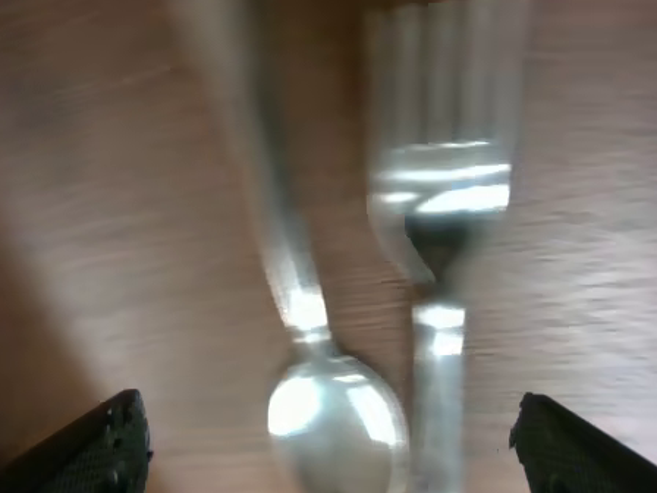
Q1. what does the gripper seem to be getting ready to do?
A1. pick up or sort cutlery

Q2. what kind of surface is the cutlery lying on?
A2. a brown wood-look surface

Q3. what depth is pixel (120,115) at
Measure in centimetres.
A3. 11.7 cm.

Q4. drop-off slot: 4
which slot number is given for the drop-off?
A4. the drop-off slot is number 4.

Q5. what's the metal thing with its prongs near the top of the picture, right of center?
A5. it's a shiny metal fork.

